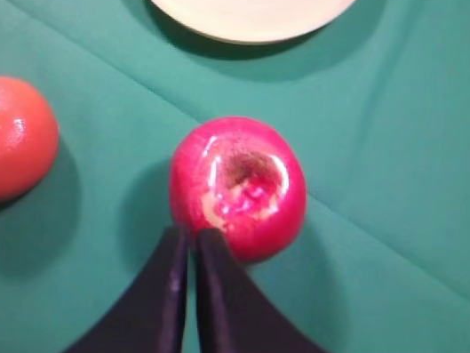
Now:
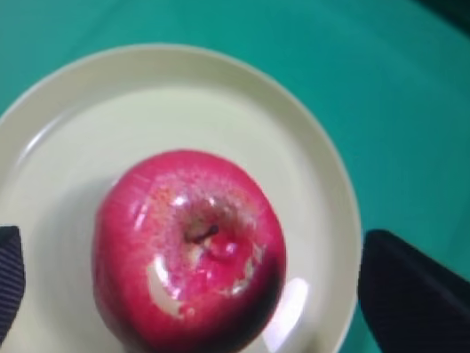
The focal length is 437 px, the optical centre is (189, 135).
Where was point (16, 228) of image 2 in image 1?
on the gripper
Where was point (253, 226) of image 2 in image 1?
moved
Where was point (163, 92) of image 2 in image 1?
out of view
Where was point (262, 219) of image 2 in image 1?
moved
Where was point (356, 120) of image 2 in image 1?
out of view
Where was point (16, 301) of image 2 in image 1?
on the gripper
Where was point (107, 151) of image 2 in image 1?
out of view
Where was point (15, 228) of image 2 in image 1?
on the gripper
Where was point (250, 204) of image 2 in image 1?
moved
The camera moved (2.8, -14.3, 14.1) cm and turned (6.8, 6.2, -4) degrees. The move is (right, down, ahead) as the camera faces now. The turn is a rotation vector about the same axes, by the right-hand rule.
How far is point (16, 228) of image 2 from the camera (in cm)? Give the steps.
Same point in image 1: it moves with the camera, so can't triangulate
Depth by eye ≈ 11.7 cm
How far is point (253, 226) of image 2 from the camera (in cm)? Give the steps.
Same point in image 1: it moved, so can't triangulate
Depth by eye ≈ 15.4 cm
